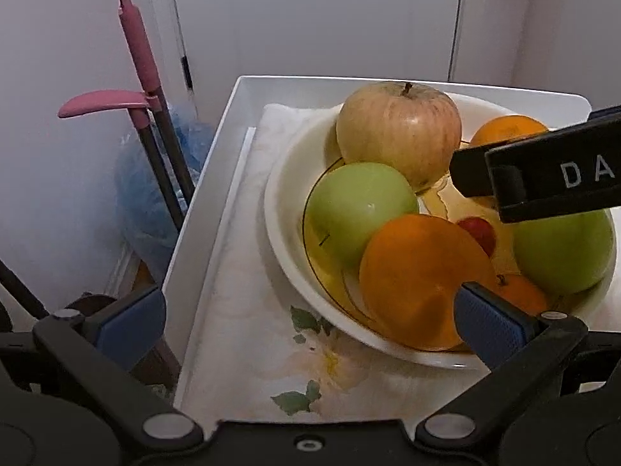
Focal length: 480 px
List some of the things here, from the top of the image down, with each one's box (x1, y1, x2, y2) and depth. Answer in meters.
pink handled tool: [58, 90, 184, 230], 0.464 m
white bowl: [264, 95, 615, 369], 0.293 m
blue plastic bag: [115, 110, 214, 283], 0.878 m
orange fruit: [470, 115, 549, 147], 0.268 m
green apple: [307, 162, 419, 270], 0.223 m
green apple: [514, 210, 615, 296], 0.194 m
orange fruit: [359, 214, 498, 351], 0.181 m
orange fruit: [493, 274, 551, 316], 0.202 m

